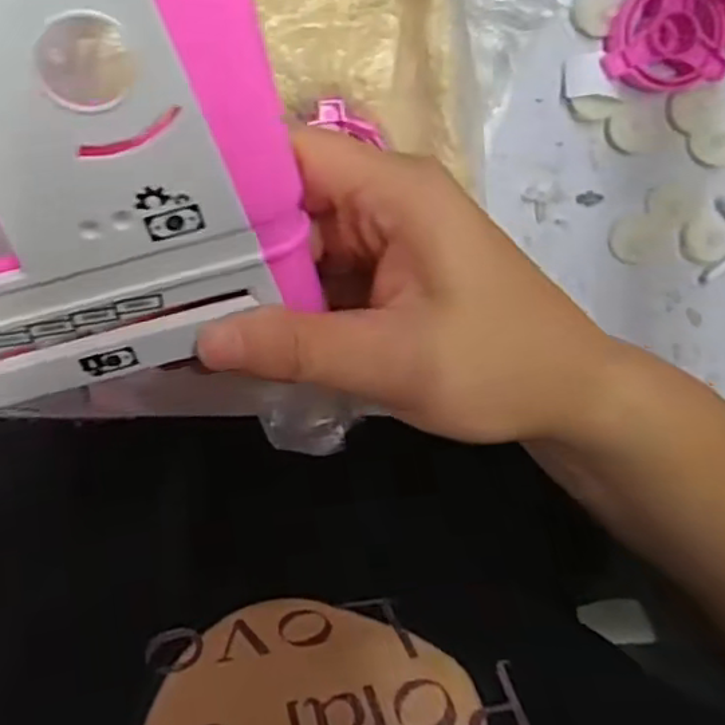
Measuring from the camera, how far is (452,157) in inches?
11.77

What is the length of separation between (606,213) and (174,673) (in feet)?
0.873

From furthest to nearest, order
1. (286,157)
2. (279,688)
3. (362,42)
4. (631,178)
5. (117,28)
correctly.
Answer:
(631,178)
(362,42)
(279,688)
(286,157)
(117,28)

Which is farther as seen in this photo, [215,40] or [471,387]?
[471,387]

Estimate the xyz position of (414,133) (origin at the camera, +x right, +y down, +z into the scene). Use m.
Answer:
(0.020, -0.095, 0.301)

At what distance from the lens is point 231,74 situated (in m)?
0.166

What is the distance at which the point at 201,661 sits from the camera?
266mm

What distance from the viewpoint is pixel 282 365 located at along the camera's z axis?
0.679ft

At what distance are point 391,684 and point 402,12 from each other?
240 mm

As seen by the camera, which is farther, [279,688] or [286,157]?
[279,688]

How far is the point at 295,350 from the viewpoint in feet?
0.674

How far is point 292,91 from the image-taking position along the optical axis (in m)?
0.292

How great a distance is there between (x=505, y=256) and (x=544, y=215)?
0.157 meters

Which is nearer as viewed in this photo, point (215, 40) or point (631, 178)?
point (215, 40)

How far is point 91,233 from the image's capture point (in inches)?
7.12

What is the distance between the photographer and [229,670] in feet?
0.859

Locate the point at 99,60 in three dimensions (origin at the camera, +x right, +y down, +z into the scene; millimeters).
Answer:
(-58, -66, 150)

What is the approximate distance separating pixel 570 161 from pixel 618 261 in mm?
53

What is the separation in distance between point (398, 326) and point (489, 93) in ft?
0.574

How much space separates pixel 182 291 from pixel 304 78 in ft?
0.432

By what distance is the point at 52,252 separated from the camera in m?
0.182

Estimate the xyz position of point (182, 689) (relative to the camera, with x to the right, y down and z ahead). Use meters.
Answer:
(-0.060, 0.101, 0.256)

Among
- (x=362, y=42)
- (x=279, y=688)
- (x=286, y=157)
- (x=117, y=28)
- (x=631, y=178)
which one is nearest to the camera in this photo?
(x=117, y=28)
